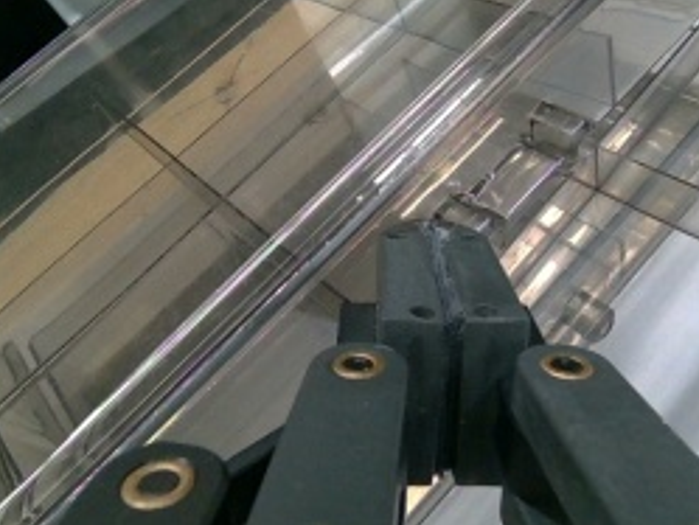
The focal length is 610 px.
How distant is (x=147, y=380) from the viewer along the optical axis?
3.64 inches

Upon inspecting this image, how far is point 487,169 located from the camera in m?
0.11

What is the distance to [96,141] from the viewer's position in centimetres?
18.8

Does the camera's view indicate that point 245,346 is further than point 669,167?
No

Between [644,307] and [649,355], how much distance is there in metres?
0.01

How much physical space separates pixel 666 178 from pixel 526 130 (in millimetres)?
77

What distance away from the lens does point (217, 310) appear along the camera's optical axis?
94 mm

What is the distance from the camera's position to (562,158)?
0.11 m

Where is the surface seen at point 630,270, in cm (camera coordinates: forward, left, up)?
(17.4, -8.3, -0.2)

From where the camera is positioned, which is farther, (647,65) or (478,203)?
(647,65)

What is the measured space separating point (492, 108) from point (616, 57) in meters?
0.04

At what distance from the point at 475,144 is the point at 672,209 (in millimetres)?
101

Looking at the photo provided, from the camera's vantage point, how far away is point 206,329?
93 millimetres

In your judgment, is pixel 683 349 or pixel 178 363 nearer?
pixel 178 363

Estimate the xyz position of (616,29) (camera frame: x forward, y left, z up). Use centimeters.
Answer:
(11.4, -5.1, 4.5)

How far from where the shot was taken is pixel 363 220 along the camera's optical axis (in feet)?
0.32

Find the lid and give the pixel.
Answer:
(211, 141)

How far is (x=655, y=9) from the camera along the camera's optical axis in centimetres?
11.9
